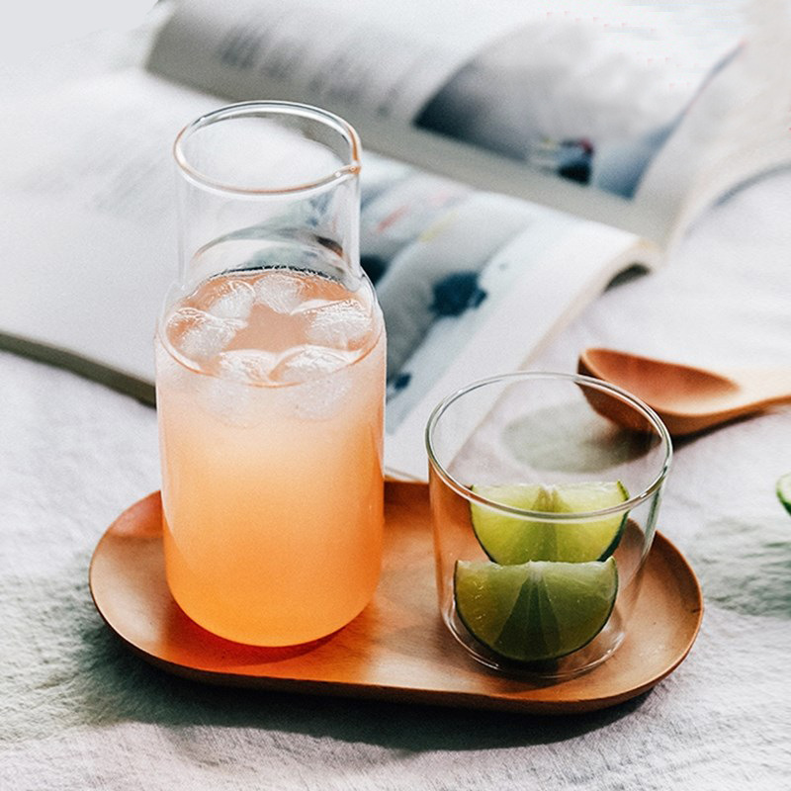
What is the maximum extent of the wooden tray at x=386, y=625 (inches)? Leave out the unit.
8.1
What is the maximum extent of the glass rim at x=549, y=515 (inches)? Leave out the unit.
3.4
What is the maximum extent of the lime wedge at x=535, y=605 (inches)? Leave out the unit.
2.1
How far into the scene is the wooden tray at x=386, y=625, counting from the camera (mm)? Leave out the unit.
706
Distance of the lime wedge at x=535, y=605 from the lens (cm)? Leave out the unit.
66.5
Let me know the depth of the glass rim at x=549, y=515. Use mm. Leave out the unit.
654
